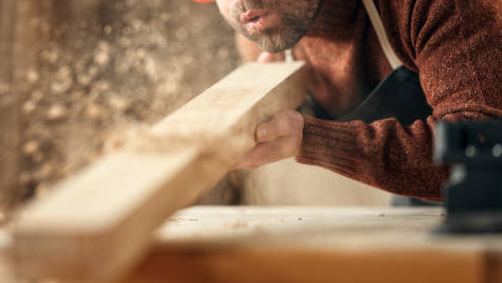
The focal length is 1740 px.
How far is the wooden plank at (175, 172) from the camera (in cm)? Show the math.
Edges: (20, 270), (305, 86)
Actual size ≈ 30.3 cm
Size in the image = √((305 - 20)² + (270 - 86)²) = 339 px
Distance = focal length · actual size / size in the image = 1740 · 30.3 / 339 = 155.5 cm
